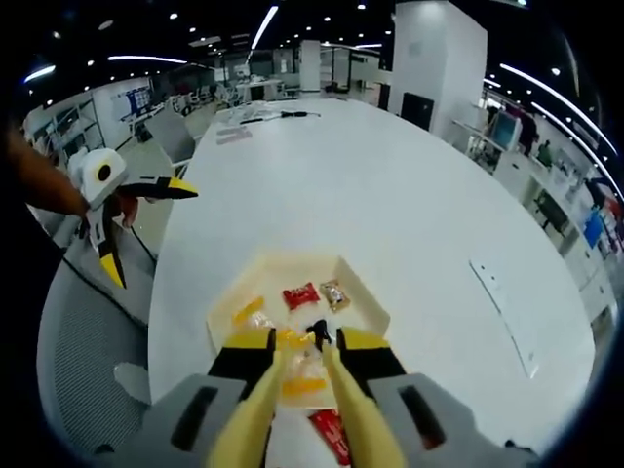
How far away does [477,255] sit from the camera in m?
0.318

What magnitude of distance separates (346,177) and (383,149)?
27.8 centimetres

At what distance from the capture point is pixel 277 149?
61.0 centimetres

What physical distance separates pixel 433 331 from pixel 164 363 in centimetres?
38.1

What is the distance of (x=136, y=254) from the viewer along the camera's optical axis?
11.28 inches

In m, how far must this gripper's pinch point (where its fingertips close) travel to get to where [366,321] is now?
0.138

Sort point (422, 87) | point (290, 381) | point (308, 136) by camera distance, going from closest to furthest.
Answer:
1. point (290, 381)
2. point (308, 136)
3. point (422, 87)

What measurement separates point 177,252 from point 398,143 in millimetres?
812

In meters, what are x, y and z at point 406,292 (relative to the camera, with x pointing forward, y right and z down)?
(0.276, 0.147, 0.082)

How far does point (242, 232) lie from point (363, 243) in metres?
0.215

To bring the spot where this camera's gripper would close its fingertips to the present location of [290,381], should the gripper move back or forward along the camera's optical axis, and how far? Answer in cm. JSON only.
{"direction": "forward", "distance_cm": 5.3}

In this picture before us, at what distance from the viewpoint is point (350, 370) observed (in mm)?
71

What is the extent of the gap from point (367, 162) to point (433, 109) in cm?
239.4

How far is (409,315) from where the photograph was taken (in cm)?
25.1

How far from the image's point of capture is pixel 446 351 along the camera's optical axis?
0.677ft

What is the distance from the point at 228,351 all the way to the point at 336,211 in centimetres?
35.4

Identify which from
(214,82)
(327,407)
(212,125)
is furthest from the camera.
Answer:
(214,82)

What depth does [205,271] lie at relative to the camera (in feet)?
0.985

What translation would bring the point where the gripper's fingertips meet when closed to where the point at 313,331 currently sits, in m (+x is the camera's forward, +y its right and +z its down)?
(0.098, -0.005, 0.055)

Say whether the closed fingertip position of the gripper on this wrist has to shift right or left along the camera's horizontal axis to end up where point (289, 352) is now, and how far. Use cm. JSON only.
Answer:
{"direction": "left", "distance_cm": 3.2}

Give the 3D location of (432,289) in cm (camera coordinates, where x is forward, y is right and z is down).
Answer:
(27.7, 19.8, 8.0)

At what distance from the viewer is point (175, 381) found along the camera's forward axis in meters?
0.177

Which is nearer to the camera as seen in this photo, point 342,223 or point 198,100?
point 342,223

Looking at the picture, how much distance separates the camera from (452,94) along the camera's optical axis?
5.321 feet

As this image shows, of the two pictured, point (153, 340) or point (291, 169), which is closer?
point (153, 340)

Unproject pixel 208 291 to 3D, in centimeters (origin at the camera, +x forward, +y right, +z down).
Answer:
(27.6, -15.1, 7.9)

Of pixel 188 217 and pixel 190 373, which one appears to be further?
pixel 188 217
